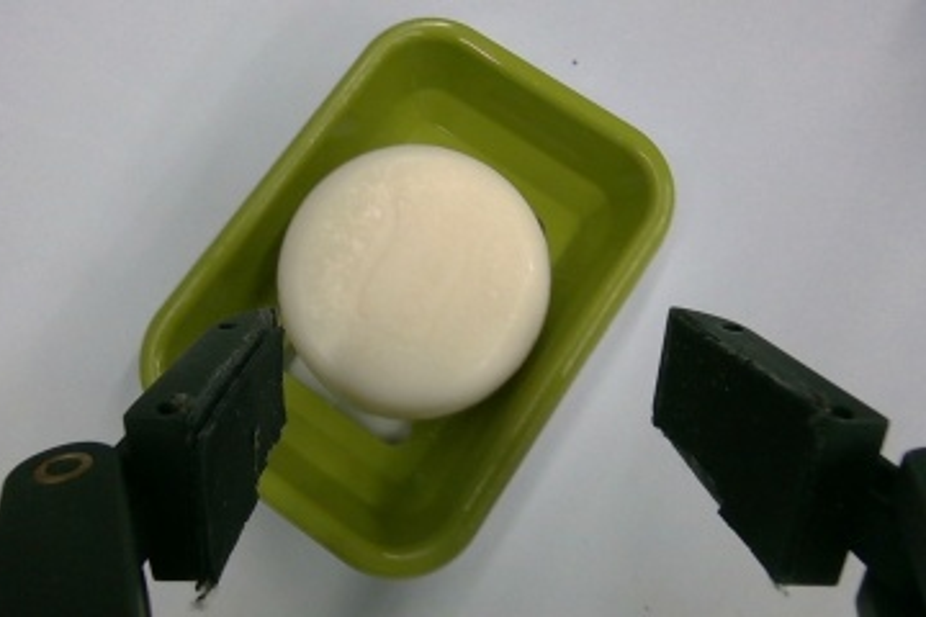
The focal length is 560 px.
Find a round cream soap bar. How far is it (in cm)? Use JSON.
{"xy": [415, 276], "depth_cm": 13.0}
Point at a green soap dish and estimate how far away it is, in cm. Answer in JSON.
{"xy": [634, 194], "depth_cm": 15.3}
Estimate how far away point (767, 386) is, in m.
0.07
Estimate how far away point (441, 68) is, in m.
0.17
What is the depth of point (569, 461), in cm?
16.7
